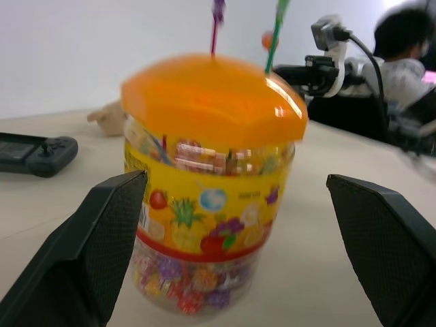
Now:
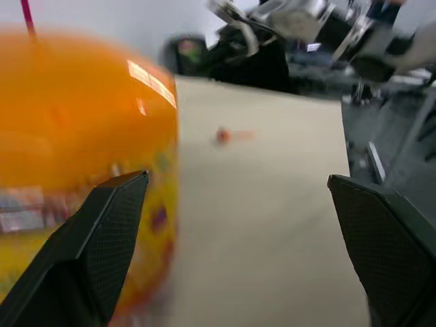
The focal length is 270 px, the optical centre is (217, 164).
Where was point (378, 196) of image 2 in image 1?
on the gripper
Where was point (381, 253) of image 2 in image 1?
on the gripper
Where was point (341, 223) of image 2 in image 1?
on the gripper
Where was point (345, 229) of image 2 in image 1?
on the gripper
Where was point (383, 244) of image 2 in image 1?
on the gripper
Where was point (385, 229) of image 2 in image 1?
on the gripper
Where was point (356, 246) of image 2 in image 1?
on the gripper
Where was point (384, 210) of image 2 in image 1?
on the gripper
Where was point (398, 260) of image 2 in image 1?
on the gripper
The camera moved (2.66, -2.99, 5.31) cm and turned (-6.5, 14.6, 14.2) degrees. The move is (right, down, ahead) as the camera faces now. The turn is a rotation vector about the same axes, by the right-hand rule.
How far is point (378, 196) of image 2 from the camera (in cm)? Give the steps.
In image 1: it moves with the camera, so can't triangulate
Estimated depth ≈ 7.3 cm
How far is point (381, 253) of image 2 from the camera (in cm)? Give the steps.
In image 1: it moves with the camera, so can't triangulate
Estimated depth ≈ 7.0 cm
